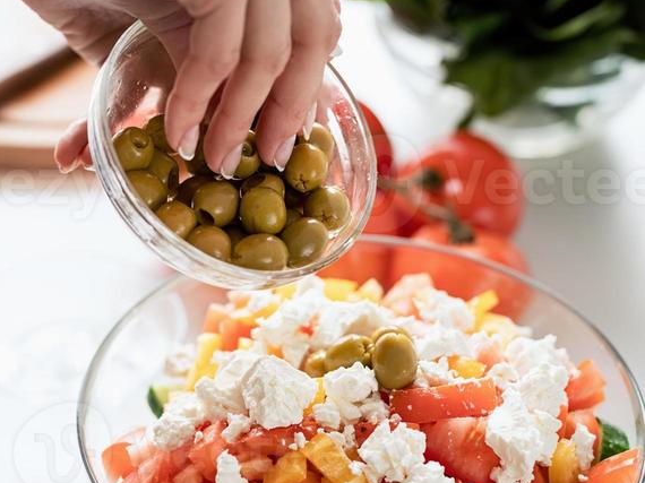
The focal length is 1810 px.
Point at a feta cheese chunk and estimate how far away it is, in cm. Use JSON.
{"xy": [518, 442], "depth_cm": 71.0}
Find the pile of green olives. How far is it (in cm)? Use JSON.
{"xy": [240, 201], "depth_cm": 73.7}
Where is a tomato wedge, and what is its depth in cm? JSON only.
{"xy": [445, 400], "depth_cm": 73.4}
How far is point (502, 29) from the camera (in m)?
1.003
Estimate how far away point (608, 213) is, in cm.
102.2
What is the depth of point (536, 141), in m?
1.059
